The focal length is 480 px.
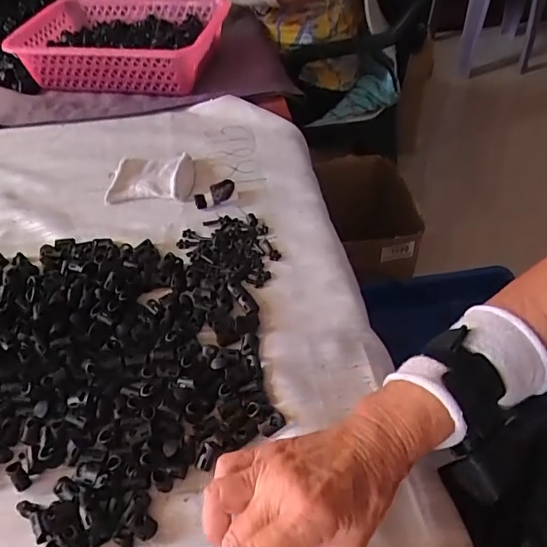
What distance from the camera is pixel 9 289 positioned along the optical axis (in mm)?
429

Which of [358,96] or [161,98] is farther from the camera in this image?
[358,96]

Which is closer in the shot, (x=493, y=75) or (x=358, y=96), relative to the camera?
(x=358, y=96)

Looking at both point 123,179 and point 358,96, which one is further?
point 358,96

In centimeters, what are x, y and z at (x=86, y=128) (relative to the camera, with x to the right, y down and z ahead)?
(-24.7, -19.1, 62.5)

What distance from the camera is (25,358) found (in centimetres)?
38.8

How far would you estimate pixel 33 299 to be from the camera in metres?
0.417

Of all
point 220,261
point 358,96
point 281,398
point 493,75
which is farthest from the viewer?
point 493,75

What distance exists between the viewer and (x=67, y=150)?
605 millimetres

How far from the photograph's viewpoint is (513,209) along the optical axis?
141.5 centimetres

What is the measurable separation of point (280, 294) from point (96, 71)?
1.448 feet

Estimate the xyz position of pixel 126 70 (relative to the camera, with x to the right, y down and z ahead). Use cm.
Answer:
(-19.8, -27.2, 63.8)

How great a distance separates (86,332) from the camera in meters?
0.404

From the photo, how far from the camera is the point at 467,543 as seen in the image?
1.035 feet

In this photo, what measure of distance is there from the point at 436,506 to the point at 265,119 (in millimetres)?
454

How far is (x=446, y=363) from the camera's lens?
310 millimetres

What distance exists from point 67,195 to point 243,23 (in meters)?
0.394

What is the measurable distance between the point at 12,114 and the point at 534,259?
4.917ft

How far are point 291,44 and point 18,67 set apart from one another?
0.403 metres

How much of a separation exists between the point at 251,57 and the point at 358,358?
0.534 m

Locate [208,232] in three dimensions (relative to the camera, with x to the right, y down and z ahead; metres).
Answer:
(-0.068, -0.042, 0.493)

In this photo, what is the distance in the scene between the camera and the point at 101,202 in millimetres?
537

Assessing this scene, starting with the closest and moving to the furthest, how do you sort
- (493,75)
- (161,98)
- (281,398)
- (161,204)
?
(281,398) < (161,204) < (161,98) < (493,75)
